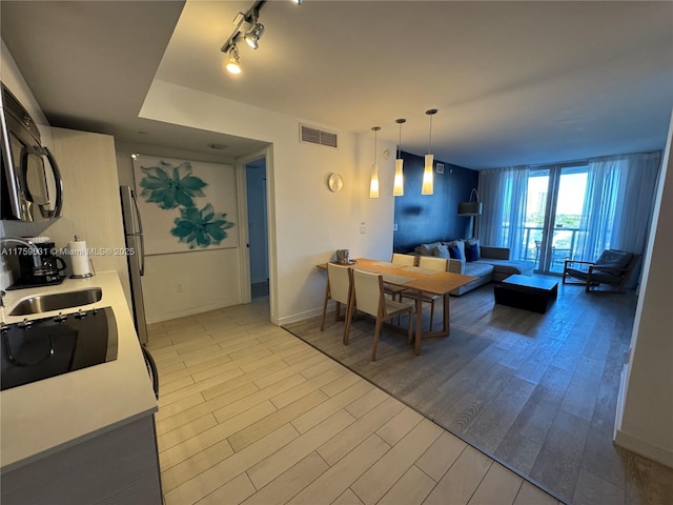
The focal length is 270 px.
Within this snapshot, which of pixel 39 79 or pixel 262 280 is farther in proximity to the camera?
pixel 262 280

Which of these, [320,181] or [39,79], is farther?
[320,181]

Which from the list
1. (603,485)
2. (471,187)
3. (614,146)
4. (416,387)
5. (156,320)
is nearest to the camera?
(603,485)

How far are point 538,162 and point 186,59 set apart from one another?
6.68 metres

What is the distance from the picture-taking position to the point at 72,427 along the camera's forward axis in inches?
25.4

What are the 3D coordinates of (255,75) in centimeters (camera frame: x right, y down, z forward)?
(-67, -147, 225)

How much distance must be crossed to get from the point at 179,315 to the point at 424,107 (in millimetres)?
3920

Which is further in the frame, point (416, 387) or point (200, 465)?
point (416, 387)

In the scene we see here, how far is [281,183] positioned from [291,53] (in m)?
1.43

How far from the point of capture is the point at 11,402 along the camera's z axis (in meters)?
0.72

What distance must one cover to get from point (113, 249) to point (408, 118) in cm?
335

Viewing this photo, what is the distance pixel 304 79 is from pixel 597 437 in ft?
10.9

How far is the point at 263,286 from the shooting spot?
5188 mm

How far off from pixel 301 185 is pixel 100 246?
2056 millimetres

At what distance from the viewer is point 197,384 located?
2234mm

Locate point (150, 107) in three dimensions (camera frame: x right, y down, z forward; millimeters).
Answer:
(-1580, -1231, 2312)

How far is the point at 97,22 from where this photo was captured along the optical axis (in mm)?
1098

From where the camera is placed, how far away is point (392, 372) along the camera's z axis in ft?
7.88

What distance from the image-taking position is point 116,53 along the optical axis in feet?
4.31

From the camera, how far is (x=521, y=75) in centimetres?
224

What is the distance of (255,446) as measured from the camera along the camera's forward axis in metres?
1.65

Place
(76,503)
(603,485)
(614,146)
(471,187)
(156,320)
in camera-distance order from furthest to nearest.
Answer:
(471,187)
(614,146)
(156,320)
(603,485)
(76,503)

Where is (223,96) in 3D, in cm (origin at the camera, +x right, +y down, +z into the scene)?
(-111, -153, 266)
